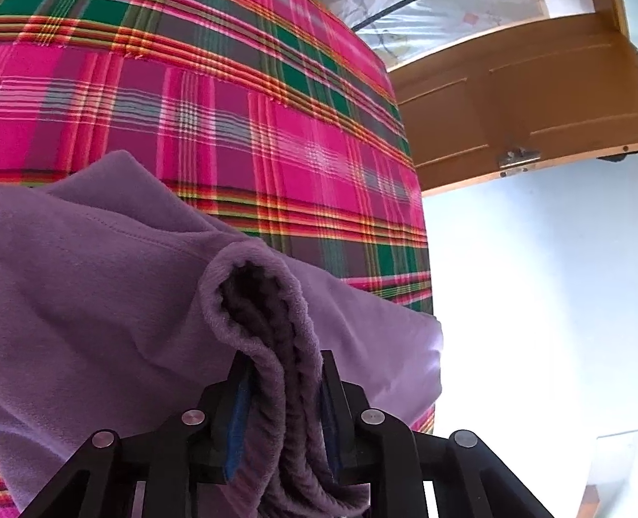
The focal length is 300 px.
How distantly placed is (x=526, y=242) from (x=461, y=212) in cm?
35.5

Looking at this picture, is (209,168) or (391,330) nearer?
(209,168)

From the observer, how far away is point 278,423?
10.2 cm

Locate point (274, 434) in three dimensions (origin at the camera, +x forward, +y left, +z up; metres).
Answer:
(0.101, 0.016, -0.067)

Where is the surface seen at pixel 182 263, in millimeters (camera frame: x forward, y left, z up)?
(123, 59, -1)

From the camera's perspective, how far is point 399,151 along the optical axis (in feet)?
1.515

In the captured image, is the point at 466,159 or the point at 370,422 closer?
the point at 370,422

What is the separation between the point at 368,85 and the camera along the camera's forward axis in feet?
1.433

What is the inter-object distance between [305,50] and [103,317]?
36.4 cm

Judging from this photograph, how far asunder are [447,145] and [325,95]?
1.048 meters

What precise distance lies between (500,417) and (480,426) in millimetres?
113

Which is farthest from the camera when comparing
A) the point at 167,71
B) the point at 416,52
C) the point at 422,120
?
the point at 416,52

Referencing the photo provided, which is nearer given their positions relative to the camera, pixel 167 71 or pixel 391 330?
pixel 167 71

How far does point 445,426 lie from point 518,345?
53.2cm

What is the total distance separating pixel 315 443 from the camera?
0.108m

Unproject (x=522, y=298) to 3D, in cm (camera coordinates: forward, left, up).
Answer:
(110.7, -89.9, -15.3)

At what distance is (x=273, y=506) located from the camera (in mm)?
108

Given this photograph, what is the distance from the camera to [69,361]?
90 millimetres

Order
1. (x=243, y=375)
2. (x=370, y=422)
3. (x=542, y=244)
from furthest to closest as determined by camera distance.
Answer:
1. (x=542, y=244)
2. (x=243, y=375)
3. (x=370, y=422)

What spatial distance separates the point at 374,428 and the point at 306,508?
0.085 meters

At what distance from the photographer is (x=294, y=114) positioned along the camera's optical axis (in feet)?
0.876

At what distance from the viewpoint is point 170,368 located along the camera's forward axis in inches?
4.57

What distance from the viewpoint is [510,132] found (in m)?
0.967
